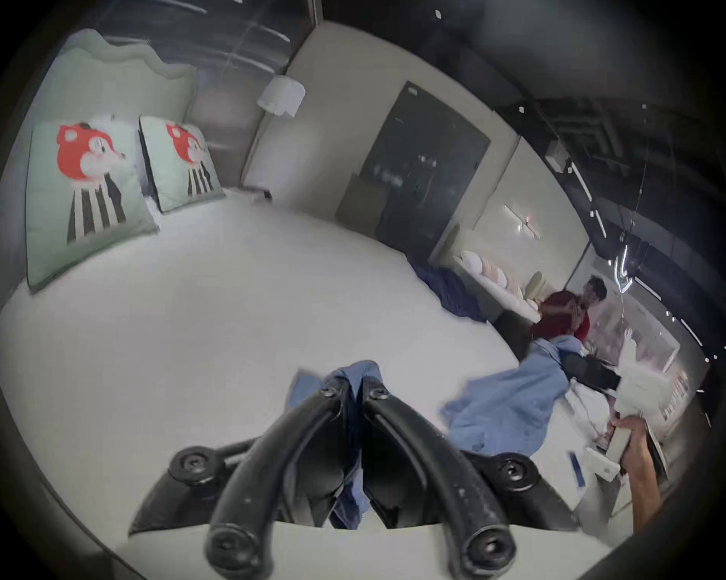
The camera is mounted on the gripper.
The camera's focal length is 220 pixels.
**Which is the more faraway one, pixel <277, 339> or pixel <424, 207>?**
Pixel <424, 207> sits farther back.

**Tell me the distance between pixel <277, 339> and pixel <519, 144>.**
Approximately 3.98 m.

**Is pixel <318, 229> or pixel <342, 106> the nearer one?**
Pixel <318, 229> is closer.

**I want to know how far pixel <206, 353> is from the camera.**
Pixel <206, 353> sits about 0.26 m away.

